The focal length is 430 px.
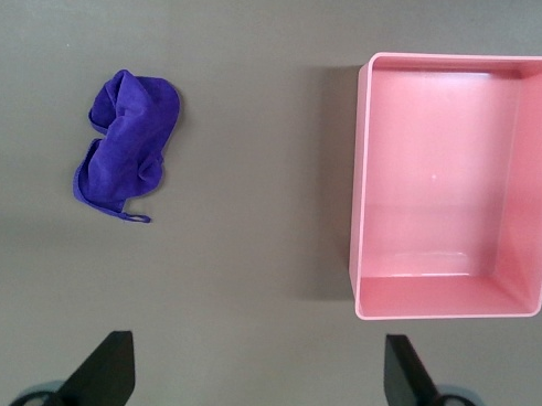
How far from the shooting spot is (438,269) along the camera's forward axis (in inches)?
24.49

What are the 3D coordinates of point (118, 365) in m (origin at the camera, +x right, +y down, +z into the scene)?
(-0.049, 0.052, 0.142)

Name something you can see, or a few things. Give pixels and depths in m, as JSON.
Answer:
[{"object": "crumpled purple cloth", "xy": [125, 148], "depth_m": 0.515}, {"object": "pink bin", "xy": [359, 187], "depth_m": 0.526}]

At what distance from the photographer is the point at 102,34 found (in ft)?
1.764

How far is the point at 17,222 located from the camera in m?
0.606

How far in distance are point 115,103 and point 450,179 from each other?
45.6cm

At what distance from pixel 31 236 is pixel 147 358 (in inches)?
9.66

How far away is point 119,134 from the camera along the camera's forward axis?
0.506 meters

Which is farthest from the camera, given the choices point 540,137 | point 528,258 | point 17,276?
point 17,276

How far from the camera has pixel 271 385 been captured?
680 millimetres

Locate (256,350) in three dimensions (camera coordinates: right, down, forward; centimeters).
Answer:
(-2.1, 22.5, 66.2)

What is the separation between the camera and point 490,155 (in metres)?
0.574

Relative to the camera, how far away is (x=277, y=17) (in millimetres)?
529

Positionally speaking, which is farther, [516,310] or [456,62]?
[516,310]

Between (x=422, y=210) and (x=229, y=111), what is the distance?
11.87 inches

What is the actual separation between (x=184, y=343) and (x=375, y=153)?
39.9 centimetres

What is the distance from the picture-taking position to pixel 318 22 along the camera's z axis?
0.530 meters

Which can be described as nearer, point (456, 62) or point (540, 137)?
point (456, 62)
